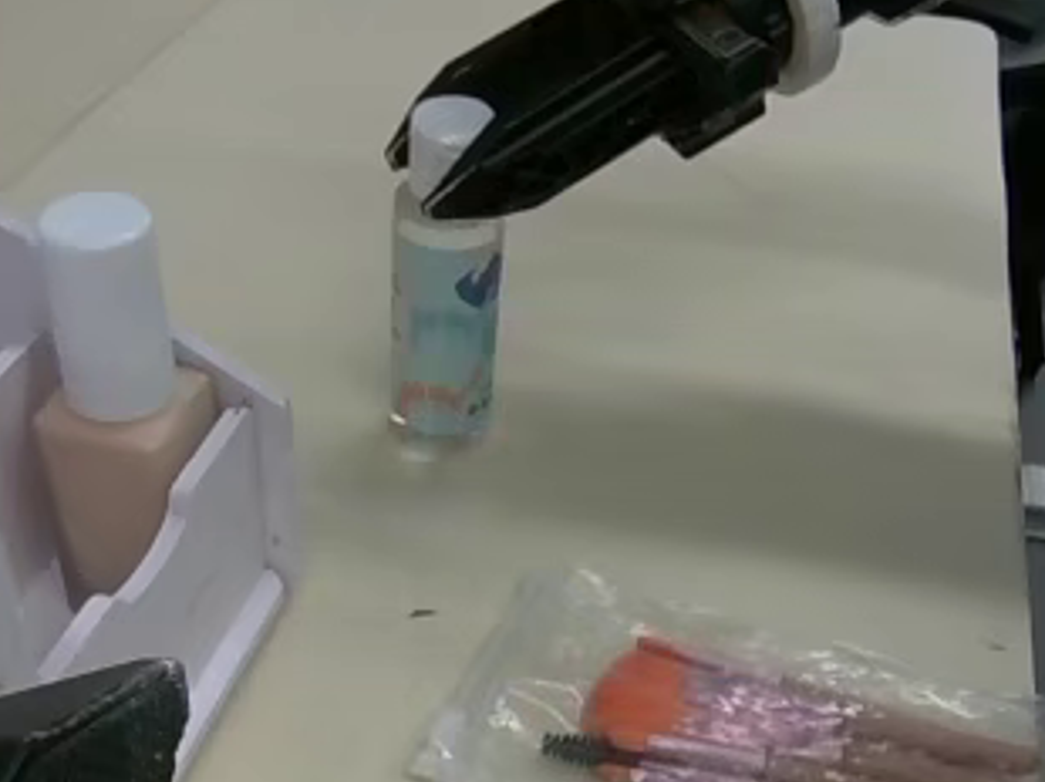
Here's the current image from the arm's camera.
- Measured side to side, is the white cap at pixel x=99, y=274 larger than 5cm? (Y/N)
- N
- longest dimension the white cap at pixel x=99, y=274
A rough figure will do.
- Maybe 5cm.
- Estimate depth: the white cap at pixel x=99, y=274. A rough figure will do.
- The white cap at pixel x=99, y=274 sits about 28cm away.
